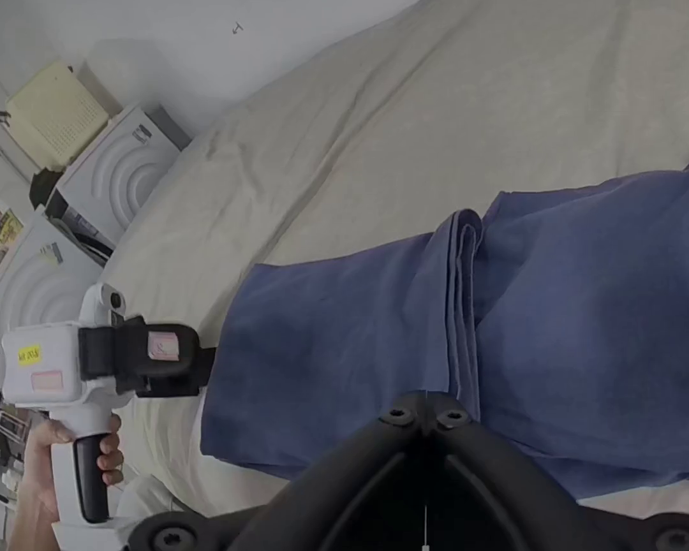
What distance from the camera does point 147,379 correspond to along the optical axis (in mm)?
261

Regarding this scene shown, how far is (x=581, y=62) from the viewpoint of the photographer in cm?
25.5

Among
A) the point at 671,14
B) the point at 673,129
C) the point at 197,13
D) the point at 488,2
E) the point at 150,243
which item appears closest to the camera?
the point at 673,129

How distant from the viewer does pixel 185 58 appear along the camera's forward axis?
4.163 feet

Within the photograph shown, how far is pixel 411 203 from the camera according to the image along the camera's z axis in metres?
0.304

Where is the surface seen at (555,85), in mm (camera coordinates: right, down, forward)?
(190, -176, 264)

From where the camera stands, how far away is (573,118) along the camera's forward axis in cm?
23.3

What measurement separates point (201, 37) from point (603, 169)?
4.924 feet

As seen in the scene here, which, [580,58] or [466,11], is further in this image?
[466,11]

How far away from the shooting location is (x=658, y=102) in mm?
180

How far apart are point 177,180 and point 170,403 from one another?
829mm

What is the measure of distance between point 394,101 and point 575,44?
9.39 inches

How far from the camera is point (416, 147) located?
34.5cm

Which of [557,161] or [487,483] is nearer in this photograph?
[487,483]

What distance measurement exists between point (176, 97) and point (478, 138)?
1633 millimetres

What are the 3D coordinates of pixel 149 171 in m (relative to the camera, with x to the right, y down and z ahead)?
(-0.860, -0.412, 1.408)

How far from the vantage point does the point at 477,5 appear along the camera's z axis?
51.1 centimetres

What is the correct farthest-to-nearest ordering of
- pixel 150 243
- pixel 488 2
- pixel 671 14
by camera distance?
pixel 150 243
pixel 488 2
pixel 671 14

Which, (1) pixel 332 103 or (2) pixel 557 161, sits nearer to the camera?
(2) pixel 557 161

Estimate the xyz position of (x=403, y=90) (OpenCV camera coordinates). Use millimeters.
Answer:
(72, -249, 440)

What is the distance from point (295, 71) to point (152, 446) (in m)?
1.064

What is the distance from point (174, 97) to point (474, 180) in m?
1.668

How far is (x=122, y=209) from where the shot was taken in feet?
4.236
